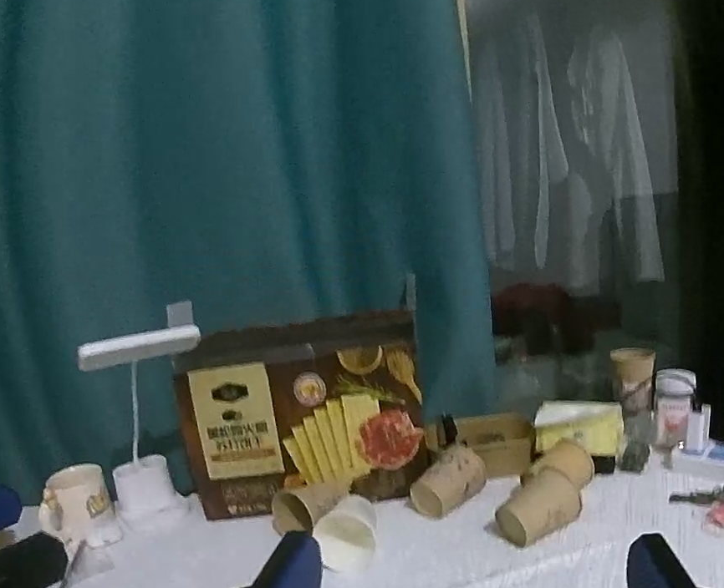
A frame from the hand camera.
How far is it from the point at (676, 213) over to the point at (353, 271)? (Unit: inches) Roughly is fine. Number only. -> 39
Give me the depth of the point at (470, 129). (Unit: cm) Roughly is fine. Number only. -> 68
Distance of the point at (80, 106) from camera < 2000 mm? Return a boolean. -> true
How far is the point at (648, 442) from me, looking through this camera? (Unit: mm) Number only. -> 677
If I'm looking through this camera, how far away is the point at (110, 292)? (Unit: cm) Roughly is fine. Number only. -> 74
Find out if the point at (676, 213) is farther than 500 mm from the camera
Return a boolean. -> true
